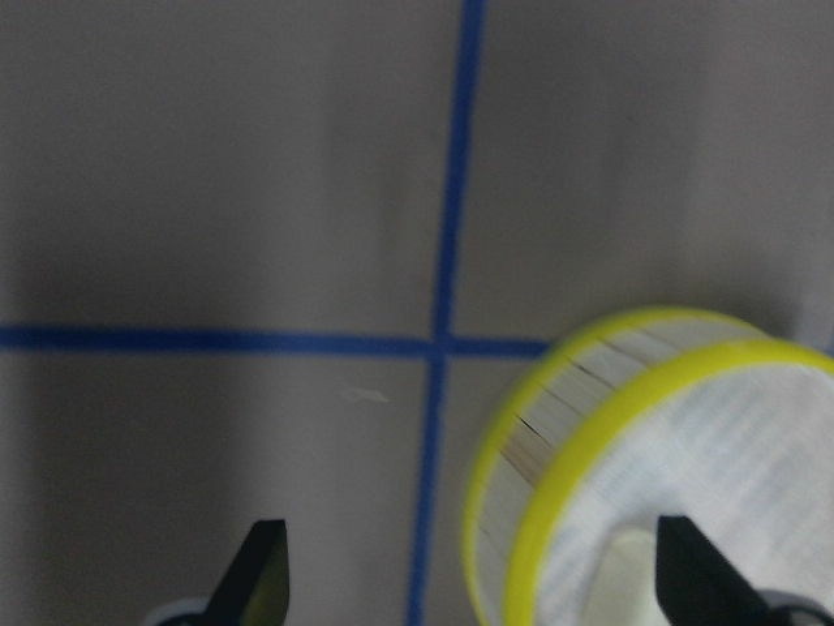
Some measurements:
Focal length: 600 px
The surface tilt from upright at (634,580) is 19°.
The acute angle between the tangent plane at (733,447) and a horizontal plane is 19°.
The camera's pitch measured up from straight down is 21°.
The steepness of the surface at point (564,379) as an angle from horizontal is 85°.
